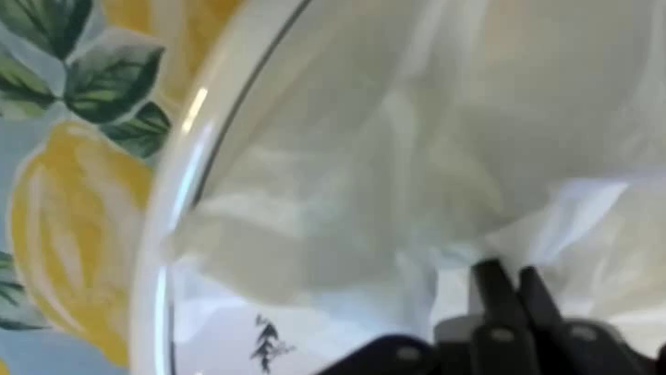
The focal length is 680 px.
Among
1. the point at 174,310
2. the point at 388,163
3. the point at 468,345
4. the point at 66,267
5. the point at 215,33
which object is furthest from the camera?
the point at 66,267

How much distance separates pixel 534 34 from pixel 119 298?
0.591 feet

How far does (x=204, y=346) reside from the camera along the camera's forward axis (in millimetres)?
185

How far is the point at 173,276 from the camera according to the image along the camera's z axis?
0.164 m

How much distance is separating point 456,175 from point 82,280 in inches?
6.42

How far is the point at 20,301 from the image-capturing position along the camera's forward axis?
25.7 cm

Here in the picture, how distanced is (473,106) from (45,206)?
0.163m

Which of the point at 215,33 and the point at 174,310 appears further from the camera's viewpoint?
the point at 215,33

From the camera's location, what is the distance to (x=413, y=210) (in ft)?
0.476

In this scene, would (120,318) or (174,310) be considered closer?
(174,310)

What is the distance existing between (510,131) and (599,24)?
0.090 ft

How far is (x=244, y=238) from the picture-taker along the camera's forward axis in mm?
153

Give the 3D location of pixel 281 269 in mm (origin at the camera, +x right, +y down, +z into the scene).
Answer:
(-12, 18, 153)

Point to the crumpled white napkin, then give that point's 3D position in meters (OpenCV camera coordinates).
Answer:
(576,81), at (0.050, -0.022, 0.136)

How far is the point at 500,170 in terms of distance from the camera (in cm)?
14.0

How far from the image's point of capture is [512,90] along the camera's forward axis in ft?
0.458

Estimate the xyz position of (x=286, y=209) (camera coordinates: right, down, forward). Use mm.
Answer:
(-10, 5, 152)

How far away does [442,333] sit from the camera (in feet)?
0.457
